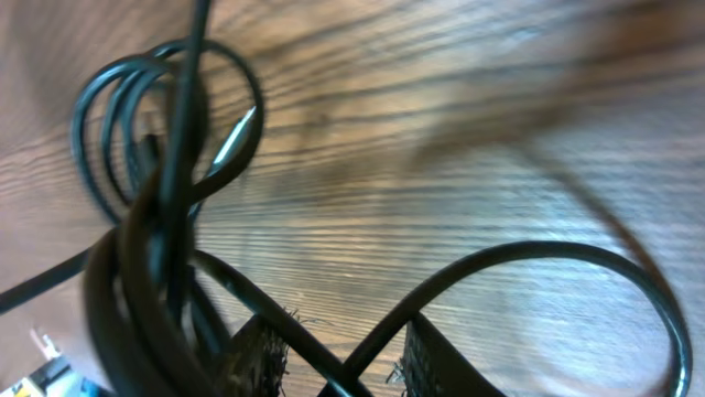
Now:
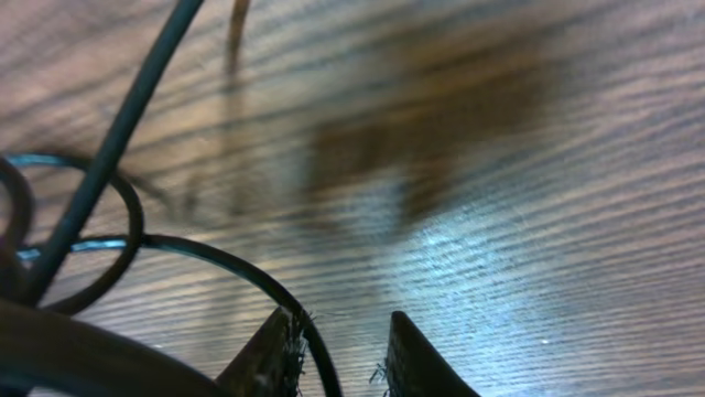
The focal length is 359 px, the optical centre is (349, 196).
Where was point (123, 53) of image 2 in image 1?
out of view
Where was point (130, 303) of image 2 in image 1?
[334, 232]
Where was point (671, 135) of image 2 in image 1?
out of view
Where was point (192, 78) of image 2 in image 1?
[476, 18]
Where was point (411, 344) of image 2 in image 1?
on the gripper
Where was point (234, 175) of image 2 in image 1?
[488, 125]
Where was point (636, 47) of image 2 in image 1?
out of view
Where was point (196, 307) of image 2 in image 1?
[398, 247]
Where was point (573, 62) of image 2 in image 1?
out of view
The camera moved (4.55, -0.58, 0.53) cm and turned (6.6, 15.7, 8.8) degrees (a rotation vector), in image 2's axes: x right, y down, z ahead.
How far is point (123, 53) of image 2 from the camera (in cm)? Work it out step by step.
In image 1: out of view, so can't triangulate
Depth by eye ≈ 10.4 cm
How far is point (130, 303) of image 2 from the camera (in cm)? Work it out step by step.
In image 1: (334, 232)
Lens distortion: small
With the camera's turn undone = (334, 232) rotated by (-6.6, -15.7, -8.8) degrees = (240, 287)
Shift in x = 240 − 130 = 110 px
Pixels from centre = 240 − 349 = -109 px
Depth = (focal length × move right − pixels from centre × move ahead) / shift = (359 × 4.55 − (-109) × 0.53) / 110 = (1633.45 − (-57.77)) / 110 = 1691.22 / 110 = 15.4 cm
